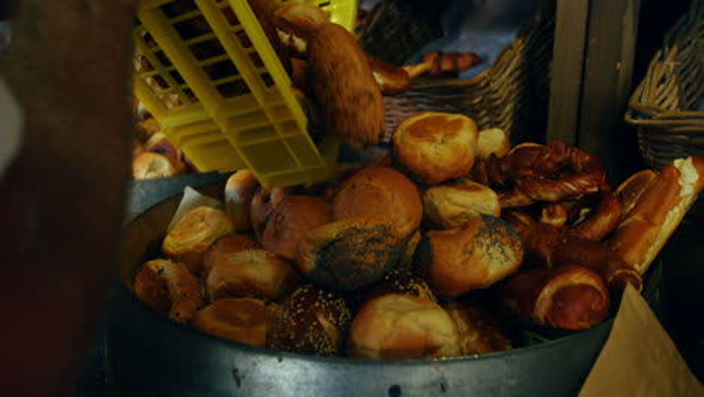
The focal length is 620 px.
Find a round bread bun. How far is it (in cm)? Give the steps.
Location: (402, 330)
Edge pixels: (349, 330), (456, 330)
Apparent size = 456 - 349 = 107 px
Real size ≈ 8.8 cm
Distance = focal length × real size / apparent size = 620 × 8.8 / 107 = 51.0 cm
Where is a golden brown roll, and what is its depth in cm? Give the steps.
Location: (345, 87)
Edge pixels: (322, 24), (366, 145)
Apparent size = √((366 - 322)² + (145 - 24)²) = 129 px
Real size ≈ 12.7 cm
Distance = focal length × real size / apparent size = 620 × 12.7 / 129 = 61.0 cm
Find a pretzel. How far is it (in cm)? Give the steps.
Location: (564, 182)
Edge pixels: (516, 182), (603, 169)
Apparent size = √((603 - 516)² + (182 - 169)²) = 88 px
Real size ≈ 10.0 cm
Distance = focal length × real size / apparent size = 620 × 10.0 / 88 = 70.5 cm
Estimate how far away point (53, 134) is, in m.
0.30
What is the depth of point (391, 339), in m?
0.51
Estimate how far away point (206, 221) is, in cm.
74.8
